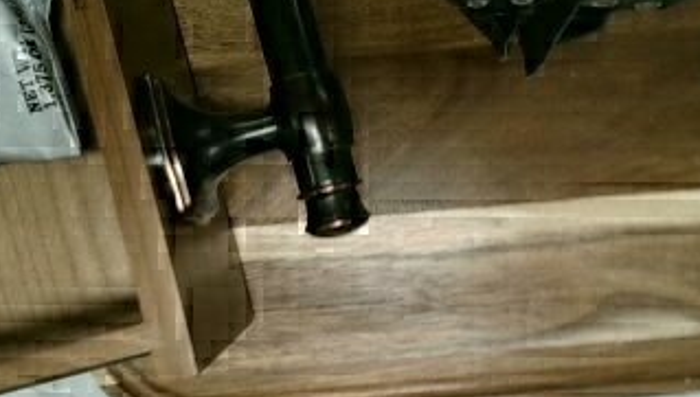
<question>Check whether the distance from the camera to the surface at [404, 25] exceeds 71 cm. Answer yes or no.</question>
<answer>No</answer>
